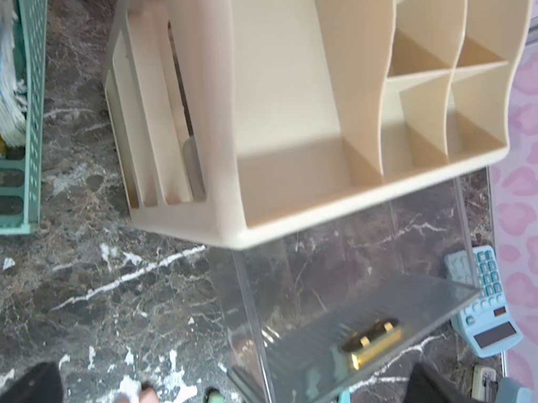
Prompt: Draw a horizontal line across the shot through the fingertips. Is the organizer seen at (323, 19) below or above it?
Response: The organizer seen at (323, 19) appears above the fingertips in the shot.

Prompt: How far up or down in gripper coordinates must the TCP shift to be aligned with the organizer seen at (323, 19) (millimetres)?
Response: It's 74 mm up in the gripper's frame.

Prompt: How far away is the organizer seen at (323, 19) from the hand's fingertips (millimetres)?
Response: Close to 177 mm.

